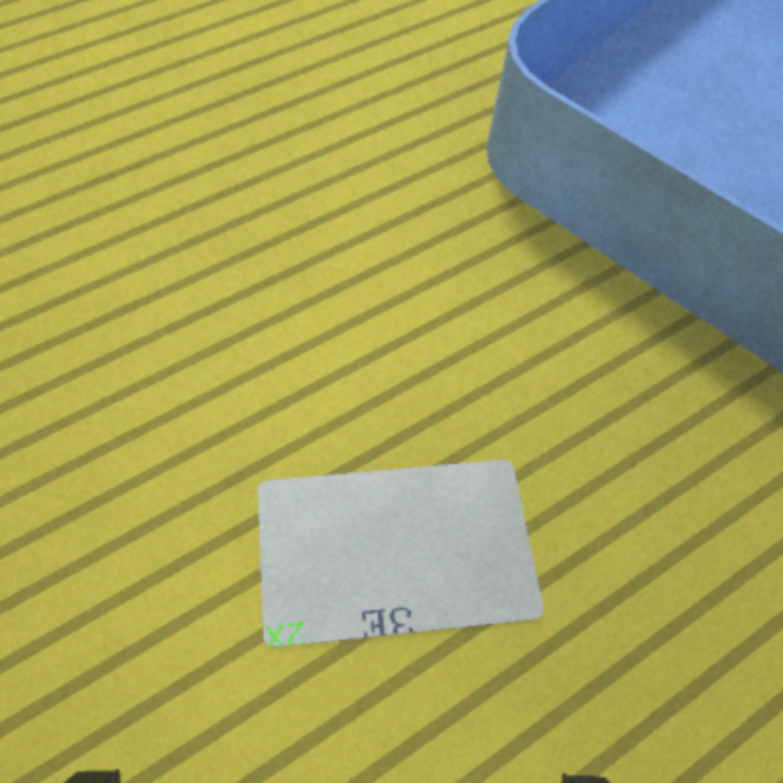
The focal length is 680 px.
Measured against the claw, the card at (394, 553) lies right.
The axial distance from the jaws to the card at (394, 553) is 0.09 meters.
